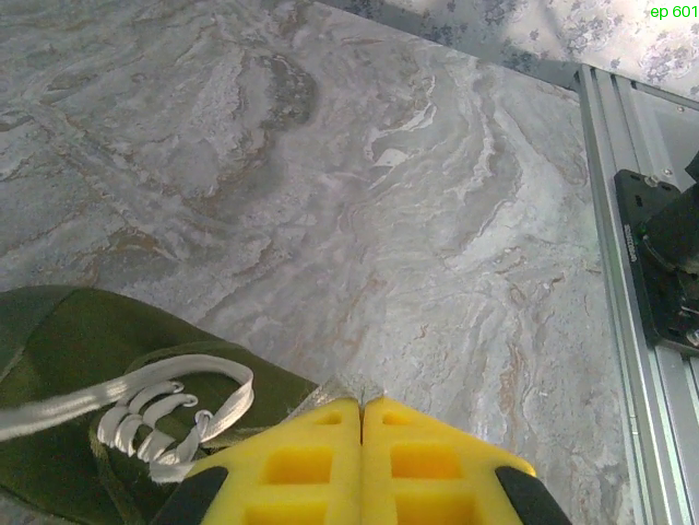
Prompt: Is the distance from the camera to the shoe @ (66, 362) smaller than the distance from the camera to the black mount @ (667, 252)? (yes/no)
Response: yes

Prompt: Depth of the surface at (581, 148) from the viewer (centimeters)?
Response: Judging by eye, the surface at (581, 148) is 46.2cm from the camera.

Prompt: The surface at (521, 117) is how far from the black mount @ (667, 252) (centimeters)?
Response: The segment joining the black mount @ (667, 252) and the surface at (521, 117) has a length of 20.4cm.

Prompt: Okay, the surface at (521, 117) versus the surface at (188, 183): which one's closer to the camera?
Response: Out of the surface at (521, 117) and the surface at (188, 183), closest to the camera is the surface at (188, 183).

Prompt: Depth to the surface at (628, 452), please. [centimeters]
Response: The estimated depth of the surface at (628, 452) from the camera is 27.9cm.

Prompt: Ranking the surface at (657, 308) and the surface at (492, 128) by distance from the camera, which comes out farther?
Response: Of the pair the surface at (657, 308) and the surface at (492, 128), the one farther out is the surface at (492, 128).

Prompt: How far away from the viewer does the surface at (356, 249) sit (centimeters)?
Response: Judging by eye, the surface at (356, 249) is 32.3cm from the camera.

